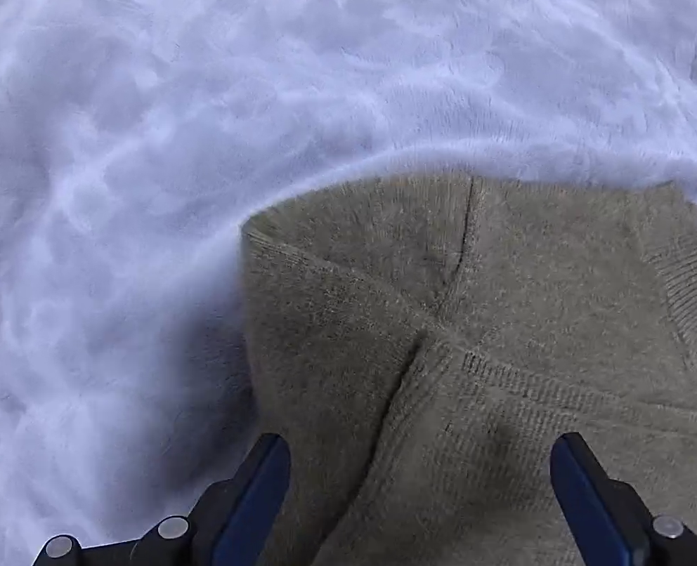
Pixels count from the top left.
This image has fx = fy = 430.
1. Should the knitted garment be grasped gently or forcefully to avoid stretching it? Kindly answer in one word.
Gently
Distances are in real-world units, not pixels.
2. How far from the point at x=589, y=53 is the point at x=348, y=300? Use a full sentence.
The direct distance between the point at x=348, y=300 and the point at x=589, y=53 works out to 0.176 metres.
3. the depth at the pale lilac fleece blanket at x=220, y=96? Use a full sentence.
The z-distance from the camera to the pale lilac fleece blanket at x=220, y=96 is 0.173 metres.
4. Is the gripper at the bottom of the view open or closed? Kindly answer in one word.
Open
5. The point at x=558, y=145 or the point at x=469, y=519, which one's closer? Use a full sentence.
When the point at x=469, y=519 and the point at x=558, y=145 are compared by distance to the camera, the closer is the point at x=469, y=519.
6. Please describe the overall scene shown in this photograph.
A brownish-olive knitted garment with ribbed sections and visible seams lies on a soft, fluffy, pale lilac surface. Two dark gripper fingers with blue inner pads are visible along the bottom edge of the view.
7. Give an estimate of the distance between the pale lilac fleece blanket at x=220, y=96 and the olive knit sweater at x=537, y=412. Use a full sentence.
Between the pale lilac fleece blanket at x=220, y=96 and the olive knit sweater at x=537, y=412, the distance is 0.177 metres.
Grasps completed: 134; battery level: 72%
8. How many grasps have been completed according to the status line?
According to the status line, 134 grasps have been completed.
